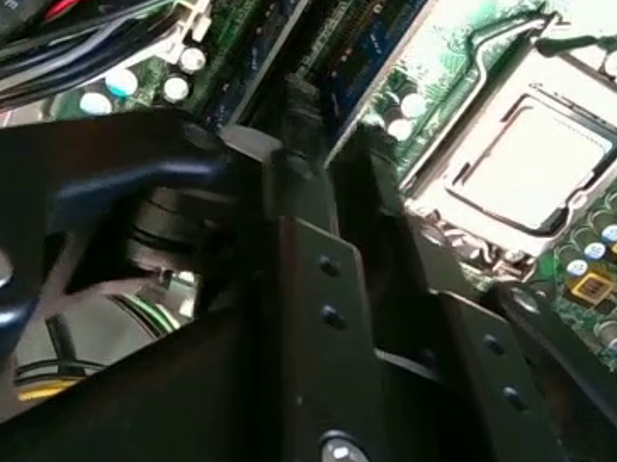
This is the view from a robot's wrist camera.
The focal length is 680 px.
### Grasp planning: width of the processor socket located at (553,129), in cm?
5.4

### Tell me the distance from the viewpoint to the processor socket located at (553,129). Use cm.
17.5

